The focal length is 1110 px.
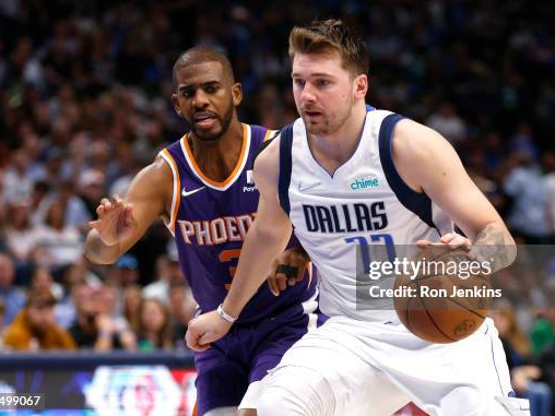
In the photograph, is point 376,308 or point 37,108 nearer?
point 376,308

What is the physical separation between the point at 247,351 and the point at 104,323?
454 centimetres

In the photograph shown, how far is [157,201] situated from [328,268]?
3.76 feet

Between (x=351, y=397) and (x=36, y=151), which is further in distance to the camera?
(x=36, y=151)

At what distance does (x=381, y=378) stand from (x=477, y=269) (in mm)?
752

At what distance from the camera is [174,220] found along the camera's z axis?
223 inches

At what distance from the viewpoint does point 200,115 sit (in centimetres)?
550

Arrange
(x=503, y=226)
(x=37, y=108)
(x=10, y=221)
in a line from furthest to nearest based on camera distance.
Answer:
(x=37, y=108) → (x=10, y=221) → (x=503, y=226)

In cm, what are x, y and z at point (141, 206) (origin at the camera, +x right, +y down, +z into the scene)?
(-68, -1, 557)

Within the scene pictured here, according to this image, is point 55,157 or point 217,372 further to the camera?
point 55,157

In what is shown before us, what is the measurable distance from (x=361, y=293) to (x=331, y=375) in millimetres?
426

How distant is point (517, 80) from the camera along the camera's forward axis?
17.2m

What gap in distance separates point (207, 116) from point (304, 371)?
1.54 meters

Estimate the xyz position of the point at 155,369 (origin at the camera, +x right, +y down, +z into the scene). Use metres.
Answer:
(-0.94, 1.25, 8.60)

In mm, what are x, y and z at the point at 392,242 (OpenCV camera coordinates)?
(491, 149, 4735)

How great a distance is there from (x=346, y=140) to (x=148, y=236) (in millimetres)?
6979

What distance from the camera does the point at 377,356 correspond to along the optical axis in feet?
15.1

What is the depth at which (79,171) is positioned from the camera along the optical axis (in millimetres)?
12265

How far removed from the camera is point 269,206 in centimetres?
503

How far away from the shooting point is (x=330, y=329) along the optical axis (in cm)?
481

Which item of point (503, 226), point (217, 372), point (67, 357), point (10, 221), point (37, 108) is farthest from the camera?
point (37, 108)

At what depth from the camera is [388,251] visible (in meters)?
4.74

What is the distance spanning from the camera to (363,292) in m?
4.80
